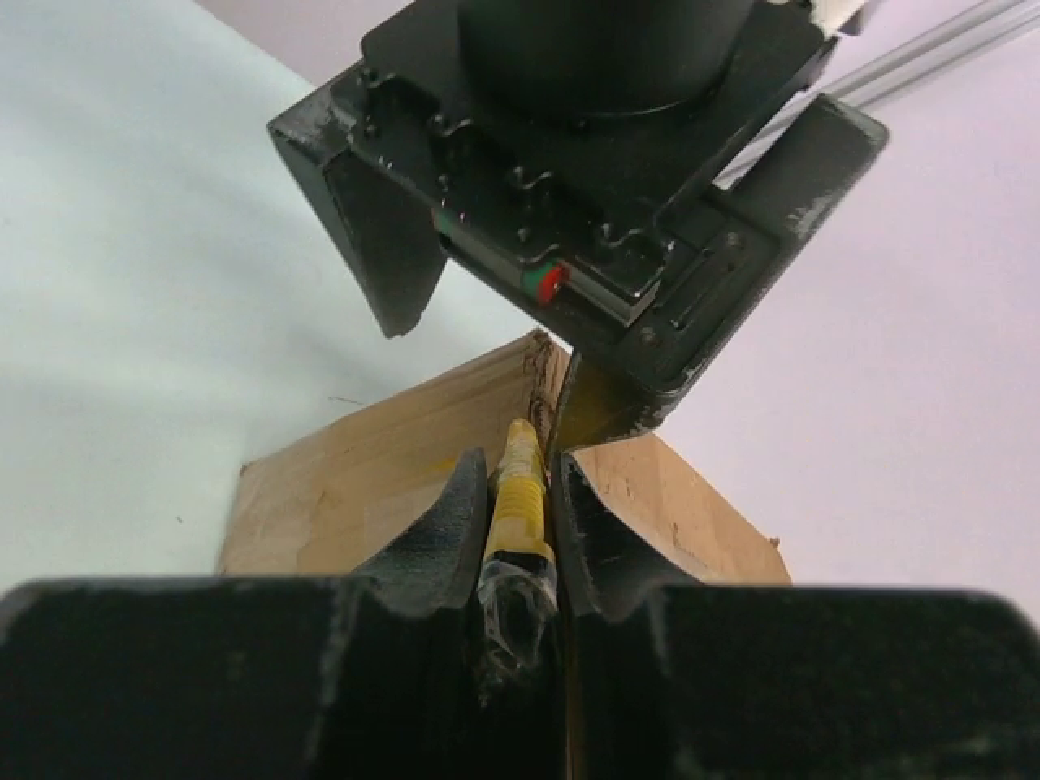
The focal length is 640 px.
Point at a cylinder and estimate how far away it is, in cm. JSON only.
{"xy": [561, 57], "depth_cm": 11.7}
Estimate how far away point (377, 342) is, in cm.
42.5
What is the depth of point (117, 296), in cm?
29.1
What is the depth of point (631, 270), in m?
0.123
